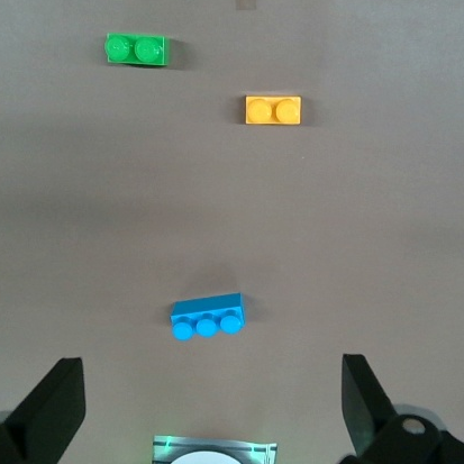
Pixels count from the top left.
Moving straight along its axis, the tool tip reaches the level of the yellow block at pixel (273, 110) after 0.348 m.
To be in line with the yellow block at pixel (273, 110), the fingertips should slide 0.045 m right.
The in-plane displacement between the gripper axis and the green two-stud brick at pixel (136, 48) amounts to 0.104 m left and 0.196 m up.
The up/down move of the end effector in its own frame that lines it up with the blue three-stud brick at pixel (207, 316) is 0.129 m down.
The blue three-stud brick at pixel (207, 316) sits 0.425 m from the gripper's fingertips.
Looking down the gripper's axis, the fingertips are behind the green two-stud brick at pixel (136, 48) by 0.320 m.
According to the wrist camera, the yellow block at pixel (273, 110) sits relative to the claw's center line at 0.134 m up.
